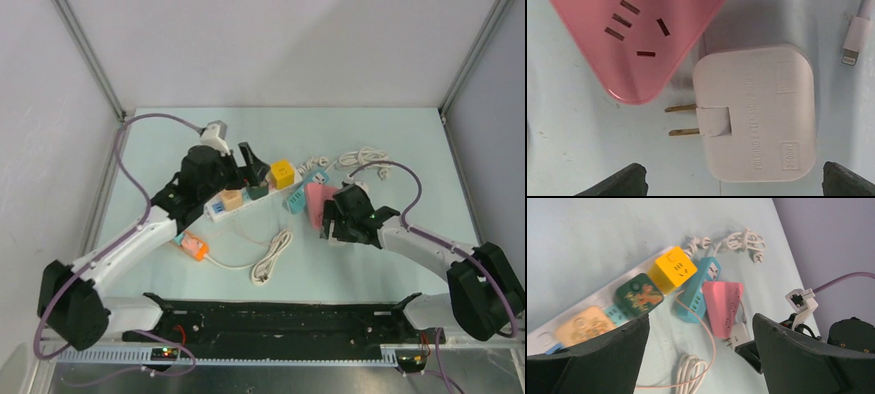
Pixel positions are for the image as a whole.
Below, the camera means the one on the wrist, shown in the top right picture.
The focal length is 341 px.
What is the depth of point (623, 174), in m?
0.13
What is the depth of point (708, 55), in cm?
15.1
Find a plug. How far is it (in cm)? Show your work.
Position in the image: (756, 111)
Opposite edges: (749, 49), (763, 181)
Apparent span = sqrt((763 - 749)^2 + (181 - 49)^2) = 133 px
True span: about 6.4 cm
Depth = focal length * true span / apparent span = 341 * 6.4 / 133 = 16.4 cm
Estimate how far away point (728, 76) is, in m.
0.15
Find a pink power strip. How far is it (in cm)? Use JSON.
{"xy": [634, 5], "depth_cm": 12.6}
